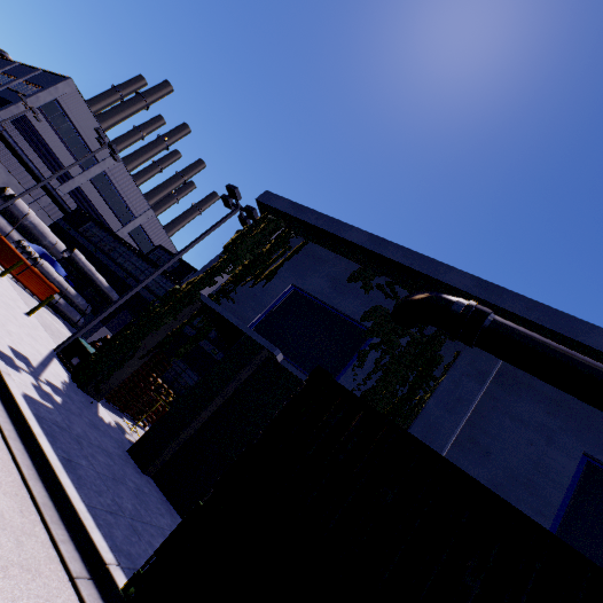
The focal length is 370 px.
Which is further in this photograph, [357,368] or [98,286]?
[98,286]

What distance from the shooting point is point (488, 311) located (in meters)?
9.99

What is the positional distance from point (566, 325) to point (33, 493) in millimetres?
12293

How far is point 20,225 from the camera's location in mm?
27792

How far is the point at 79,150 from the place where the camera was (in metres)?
39.3

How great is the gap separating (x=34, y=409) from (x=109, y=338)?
28.4 ft

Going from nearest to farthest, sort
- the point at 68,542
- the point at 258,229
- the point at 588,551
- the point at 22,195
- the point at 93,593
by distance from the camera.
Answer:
the point at 93,593, the point at 68,542, the point at 588,551, the point at 258,229, the point at 22,195

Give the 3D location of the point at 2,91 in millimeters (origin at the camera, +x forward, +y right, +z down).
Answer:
(37884, -31195, -22046)

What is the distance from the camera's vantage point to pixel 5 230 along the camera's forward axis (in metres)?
26.4

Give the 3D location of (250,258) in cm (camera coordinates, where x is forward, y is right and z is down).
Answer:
(1486, -206, -177)

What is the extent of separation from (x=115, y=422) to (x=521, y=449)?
1260cm

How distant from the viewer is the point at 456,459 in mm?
9550

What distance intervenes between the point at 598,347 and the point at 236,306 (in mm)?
11219

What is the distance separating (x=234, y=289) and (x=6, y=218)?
23695 mm

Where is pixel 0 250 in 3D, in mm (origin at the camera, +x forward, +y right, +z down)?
(21741, -17830, -3061)

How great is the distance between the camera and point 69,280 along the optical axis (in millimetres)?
29188

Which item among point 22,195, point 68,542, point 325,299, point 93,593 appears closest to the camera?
point 93,593

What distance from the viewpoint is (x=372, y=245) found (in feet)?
43.3

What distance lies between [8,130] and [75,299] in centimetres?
2058

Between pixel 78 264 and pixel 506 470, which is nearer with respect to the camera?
pixel 506 470

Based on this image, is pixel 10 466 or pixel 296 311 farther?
pixel 296 311

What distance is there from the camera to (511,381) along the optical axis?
413 inches

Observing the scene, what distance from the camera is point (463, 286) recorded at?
449 inches
